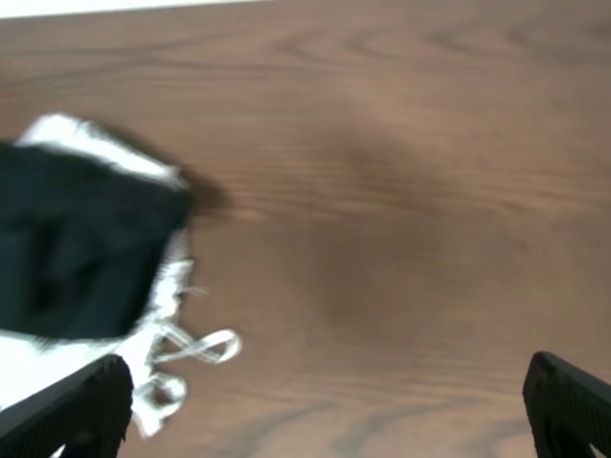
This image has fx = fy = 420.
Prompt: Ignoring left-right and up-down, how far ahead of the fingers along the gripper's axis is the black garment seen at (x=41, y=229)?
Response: 196 millimetres

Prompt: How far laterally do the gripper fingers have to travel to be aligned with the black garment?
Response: 203 millimetres left

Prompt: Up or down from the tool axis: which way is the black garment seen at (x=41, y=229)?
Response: down

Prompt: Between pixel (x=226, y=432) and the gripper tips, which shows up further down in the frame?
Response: pixel (x=226, y=432)

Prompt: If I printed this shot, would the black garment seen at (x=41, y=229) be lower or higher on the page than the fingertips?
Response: higher

